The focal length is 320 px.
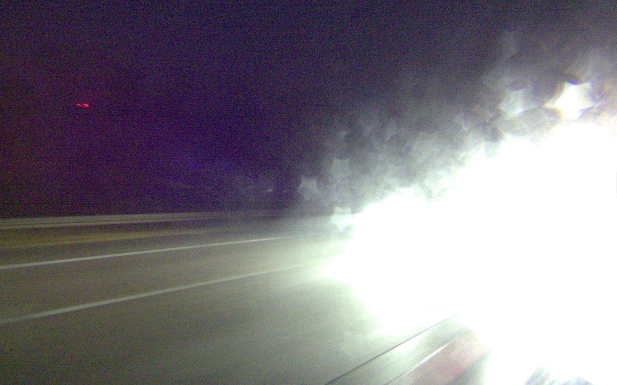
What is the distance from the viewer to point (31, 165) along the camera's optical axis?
14.3m

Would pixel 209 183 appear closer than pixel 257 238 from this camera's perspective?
No

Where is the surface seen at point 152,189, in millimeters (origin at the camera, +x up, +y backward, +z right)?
(-35, -17440, -8310)

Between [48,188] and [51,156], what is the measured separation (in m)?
2.21

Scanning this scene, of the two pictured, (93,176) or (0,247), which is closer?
(0,247)

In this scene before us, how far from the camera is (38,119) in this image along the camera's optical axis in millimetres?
14723

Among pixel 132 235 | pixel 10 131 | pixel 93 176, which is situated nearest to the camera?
pixel 132 235

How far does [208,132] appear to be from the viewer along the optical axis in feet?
69.8

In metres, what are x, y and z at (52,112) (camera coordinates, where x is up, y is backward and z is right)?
(3.67, -15.84, -12.52)

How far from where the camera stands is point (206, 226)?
44.4 feet

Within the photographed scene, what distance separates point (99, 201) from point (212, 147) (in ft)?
29.8

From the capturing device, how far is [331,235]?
1160 cm

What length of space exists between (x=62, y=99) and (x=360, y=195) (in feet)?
74.0

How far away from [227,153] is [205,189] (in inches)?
137

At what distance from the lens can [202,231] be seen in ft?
40.7

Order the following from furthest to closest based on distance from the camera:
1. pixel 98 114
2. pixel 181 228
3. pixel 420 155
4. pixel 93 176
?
1. pixel 420 155
2. pixel 93 176
3. pixel 98 114
4. pixel 181 228

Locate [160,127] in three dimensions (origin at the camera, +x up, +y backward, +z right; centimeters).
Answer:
(340, -1827, -821)

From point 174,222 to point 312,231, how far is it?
21.8 feet

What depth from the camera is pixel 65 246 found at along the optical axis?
373 inches

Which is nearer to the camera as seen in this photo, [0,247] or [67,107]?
[0,247]

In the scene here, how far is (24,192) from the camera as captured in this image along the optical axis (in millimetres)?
14407

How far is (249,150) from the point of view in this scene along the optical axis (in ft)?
79.5

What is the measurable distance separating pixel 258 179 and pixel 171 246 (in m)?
13.5
